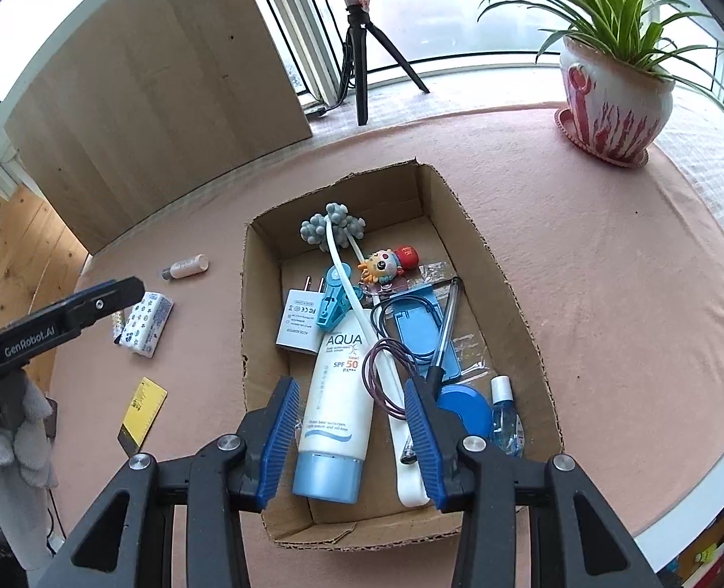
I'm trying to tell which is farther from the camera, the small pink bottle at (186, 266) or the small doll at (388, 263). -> the small pink bottle
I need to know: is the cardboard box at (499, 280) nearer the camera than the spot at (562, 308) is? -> yep
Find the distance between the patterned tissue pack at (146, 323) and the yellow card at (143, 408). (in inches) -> 3.8 in
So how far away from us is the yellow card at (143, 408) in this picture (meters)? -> 0.262 m
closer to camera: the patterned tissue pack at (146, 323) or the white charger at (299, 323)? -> the white charger
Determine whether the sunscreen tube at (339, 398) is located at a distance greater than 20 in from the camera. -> nope
